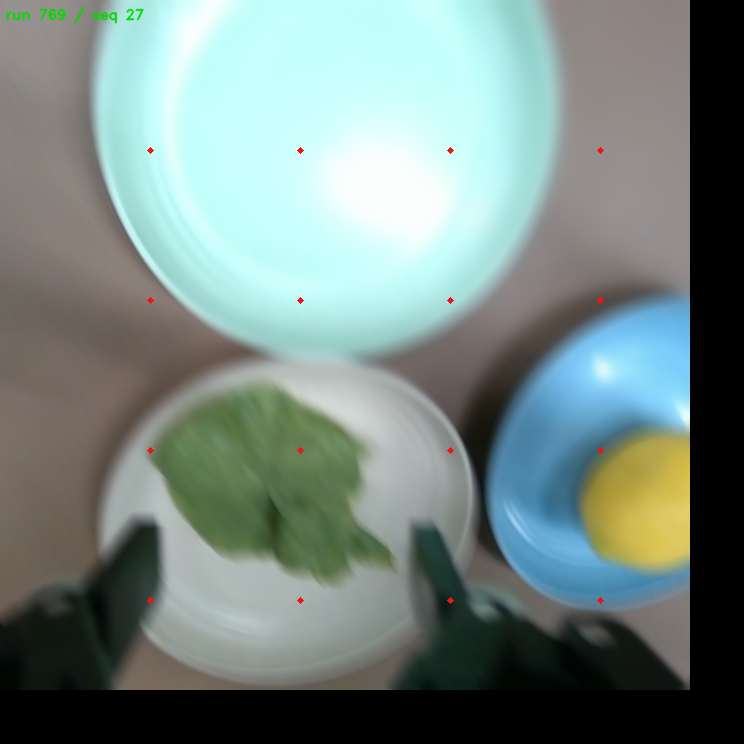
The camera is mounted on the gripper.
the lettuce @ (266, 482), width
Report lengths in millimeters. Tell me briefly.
Close to 98mm.
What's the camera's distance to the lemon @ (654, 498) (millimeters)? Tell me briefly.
Close to 294mm.
